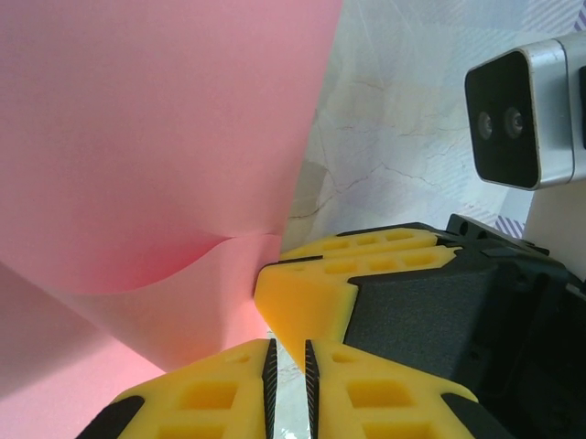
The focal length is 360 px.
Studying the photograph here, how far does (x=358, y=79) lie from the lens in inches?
5.15

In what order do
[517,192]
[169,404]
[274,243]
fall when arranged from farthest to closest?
1. [517,192]
2. [274,243]
3. [169,404]

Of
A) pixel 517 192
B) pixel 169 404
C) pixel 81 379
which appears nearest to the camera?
pixel 169 404

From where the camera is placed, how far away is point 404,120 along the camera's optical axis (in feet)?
0.563

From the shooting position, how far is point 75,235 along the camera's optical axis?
0.248 feet

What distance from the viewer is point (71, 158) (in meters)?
0.070

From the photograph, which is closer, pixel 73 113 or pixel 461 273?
pixel 73 113

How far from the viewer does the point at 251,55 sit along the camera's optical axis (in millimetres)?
92

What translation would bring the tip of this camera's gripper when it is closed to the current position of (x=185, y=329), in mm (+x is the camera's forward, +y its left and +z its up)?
(14, 31, 3)

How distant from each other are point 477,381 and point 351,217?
84 millimetres

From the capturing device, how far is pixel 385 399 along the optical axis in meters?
0.071

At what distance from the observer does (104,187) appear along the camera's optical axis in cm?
7.7

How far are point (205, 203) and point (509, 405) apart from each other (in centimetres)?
10.7

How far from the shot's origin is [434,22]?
0.518 ft

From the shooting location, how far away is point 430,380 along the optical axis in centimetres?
6.7

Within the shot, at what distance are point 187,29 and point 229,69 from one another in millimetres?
14

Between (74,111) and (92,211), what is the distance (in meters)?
0.021

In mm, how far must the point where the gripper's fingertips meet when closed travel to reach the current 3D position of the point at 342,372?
25

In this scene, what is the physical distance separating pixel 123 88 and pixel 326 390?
0.230ft

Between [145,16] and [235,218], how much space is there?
57mm

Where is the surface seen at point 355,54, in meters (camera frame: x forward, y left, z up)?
(0.124, -0.024, 0.058)

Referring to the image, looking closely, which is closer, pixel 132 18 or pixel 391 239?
pixel 132 18

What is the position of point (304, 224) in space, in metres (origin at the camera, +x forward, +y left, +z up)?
(0.140, -0.006, -0.001)

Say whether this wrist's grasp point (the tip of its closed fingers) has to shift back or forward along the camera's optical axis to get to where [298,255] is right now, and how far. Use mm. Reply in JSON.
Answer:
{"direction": "forward", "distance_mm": 38}

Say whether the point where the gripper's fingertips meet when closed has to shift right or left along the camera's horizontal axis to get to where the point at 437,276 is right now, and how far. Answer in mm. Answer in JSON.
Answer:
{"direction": "right", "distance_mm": 39}

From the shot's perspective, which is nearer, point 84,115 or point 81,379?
point 84,115

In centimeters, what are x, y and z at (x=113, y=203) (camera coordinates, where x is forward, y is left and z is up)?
(7.9, 3.8, 0.4)
